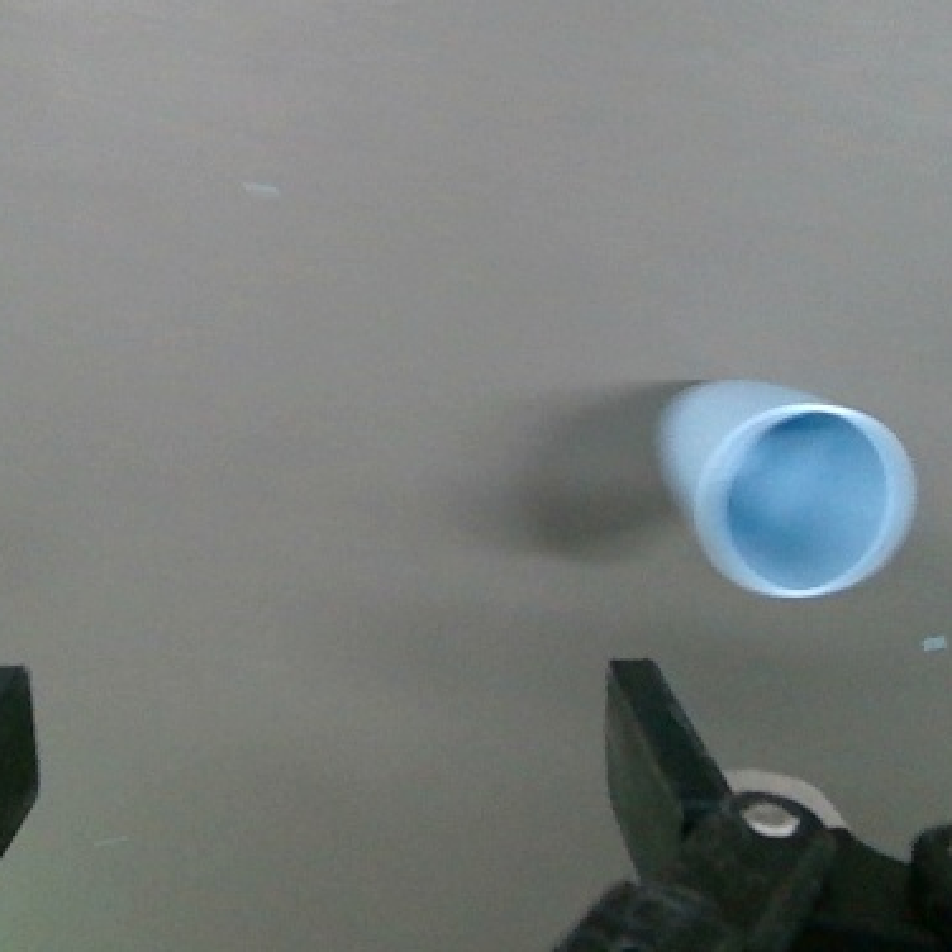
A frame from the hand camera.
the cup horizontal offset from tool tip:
Right: 19.9 cm.
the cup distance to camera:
45.0 cm.
